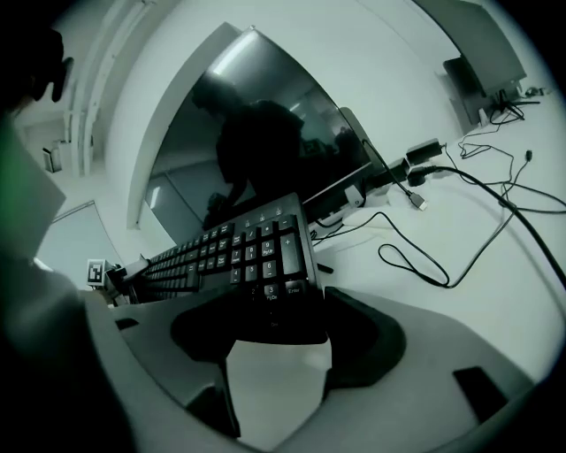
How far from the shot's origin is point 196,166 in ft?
0.867

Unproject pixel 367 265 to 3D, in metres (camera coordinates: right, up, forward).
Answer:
(0.129, -0.067, 0.181)

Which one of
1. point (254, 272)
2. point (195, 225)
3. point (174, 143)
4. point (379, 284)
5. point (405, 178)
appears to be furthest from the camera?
point (195, 225)

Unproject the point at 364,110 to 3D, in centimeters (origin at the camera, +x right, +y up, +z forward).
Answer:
(22.5, 31.0, 27.1)

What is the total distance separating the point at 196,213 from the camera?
32.7 centimetres

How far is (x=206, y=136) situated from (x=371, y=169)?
32.0cm

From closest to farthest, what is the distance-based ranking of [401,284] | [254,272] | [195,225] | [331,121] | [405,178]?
[254,272] < [401,284] < [331,121] < [405,178] < [195,225]

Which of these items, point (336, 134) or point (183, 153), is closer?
point (336, 134)

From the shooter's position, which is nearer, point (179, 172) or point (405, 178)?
point (405, 178)

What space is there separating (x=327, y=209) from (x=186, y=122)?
437 mm

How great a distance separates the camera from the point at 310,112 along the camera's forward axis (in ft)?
0.570

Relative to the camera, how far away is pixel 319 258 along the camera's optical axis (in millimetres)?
275

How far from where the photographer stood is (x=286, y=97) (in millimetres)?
170

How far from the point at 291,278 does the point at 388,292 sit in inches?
5.30

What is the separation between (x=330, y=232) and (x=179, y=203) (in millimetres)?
427

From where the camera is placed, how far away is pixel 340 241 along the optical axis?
0.276 meters

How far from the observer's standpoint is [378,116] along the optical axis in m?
0.266

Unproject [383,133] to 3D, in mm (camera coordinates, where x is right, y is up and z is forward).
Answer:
(282, 251, 283)

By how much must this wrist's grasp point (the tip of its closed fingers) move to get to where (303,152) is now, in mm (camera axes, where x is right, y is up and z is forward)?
(41, 168, 98)

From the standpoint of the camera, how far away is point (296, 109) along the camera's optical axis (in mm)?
176

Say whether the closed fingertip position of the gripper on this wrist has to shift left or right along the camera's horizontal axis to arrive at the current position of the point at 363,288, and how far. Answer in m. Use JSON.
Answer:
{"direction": "right", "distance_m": 0.115}

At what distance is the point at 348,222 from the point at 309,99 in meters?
0.255

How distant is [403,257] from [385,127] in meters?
0.361

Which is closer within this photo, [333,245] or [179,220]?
[333,245]

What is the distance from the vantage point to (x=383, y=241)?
195mm

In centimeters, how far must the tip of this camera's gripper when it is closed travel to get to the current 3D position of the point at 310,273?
3.6

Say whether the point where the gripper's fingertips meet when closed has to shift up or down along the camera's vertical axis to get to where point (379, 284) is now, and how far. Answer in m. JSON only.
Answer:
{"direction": "down", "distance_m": 0.028}
